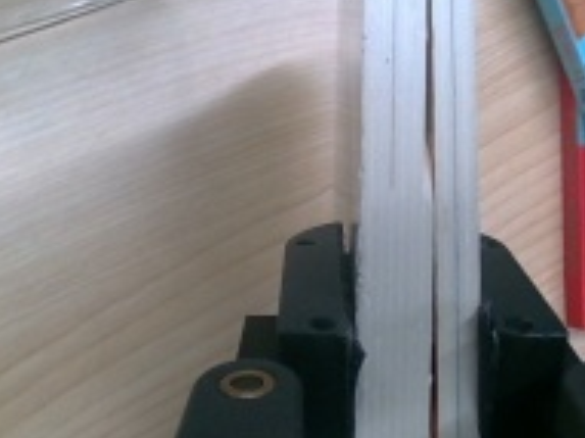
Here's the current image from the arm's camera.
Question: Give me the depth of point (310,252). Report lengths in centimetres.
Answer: about 10.5 centimeters

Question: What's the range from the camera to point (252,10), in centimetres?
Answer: about 22.8 centimeters

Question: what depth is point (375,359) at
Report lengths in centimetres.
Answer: about 8.3 centimeters

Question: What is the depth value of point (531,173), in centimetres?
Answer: about 25.3 centimeters

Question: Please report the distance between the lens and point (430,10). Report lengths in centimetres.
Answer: about 9.6 centimeters

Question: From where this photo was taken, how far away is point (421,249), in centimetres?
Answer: about 8.7 centimeters

